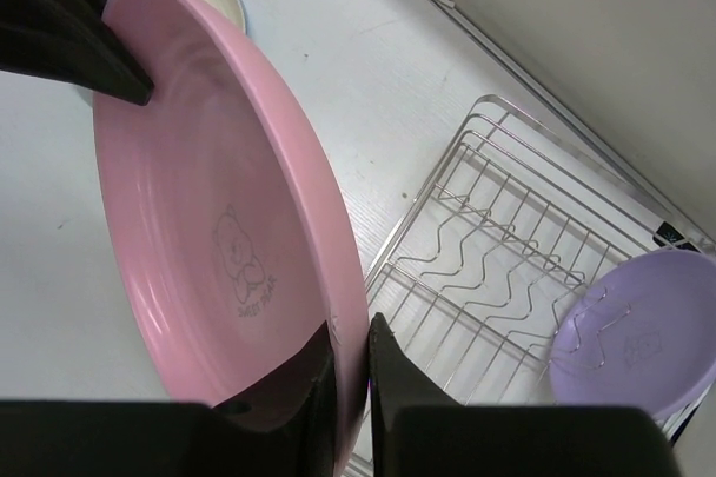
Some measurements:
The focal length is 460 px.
To push the purple plate at <644, 340> out of the shot without it ever being centred, should the camera turn right or left?
(A) left (B) right
Answer:
A
Someone sees this photo directly on a screen. Which half, left or right, should they look at to find the part of the purple plate at <644, 340>?
(A) left (B) right
Answer:
B
